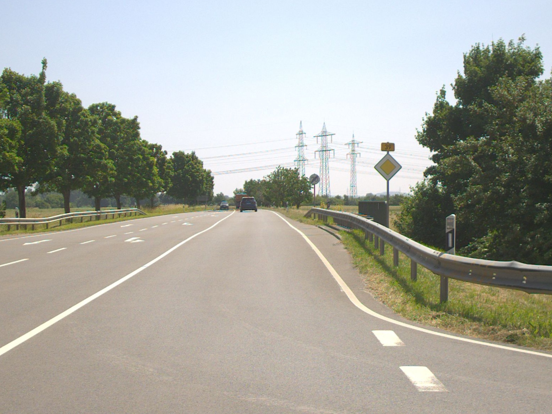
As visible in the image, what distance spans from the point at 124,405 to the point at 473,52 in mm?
49402

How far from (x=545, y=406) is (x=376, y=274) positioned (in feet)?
45.8

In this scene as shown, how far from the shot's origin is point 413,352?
12468 mm

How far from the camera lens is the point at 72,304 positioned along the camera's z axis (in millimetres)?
17218

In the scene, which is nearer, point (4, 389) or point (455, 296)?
point (4, 389)

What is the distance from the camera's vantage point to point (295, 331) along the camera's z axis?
46.5 feet

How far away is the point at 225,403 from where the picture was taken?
9212mm

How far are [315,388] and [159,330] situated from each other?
4.70 meters

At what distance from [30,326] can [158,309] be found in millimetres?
2654

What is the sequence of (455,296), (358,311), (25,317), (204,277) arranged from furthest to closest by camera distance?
(204,277)
(455,296)
(358,311)
(25,317)

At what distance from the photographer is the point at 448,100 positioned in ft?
186

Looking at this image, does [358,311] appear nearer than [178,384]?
No

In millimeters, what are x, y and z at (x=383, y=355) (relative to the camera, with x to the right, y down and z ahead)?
(1067, 1461, 12090)

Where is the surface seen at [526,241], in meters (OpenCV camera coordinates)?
(7.39, 1.01, 36.18)

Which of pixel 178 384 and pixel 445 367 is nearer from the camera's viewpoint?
pixel 178 384

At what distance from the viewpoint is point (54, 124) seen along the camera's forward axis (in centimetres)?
6908

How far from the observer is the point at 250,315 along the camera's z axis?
625 inches

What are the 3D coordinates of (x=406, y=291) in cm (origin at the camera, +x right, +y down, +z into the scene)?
(198, 128, 1867)

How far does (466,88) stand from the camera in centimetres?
5530

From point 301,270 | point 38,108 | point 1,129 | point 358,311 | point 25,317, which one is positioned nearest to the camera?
point 25,317

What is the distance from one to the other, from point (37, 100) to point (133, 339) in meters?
56.1

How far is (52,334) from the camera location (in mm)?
13903

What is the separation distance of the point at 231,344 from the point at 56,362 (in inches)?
88.9
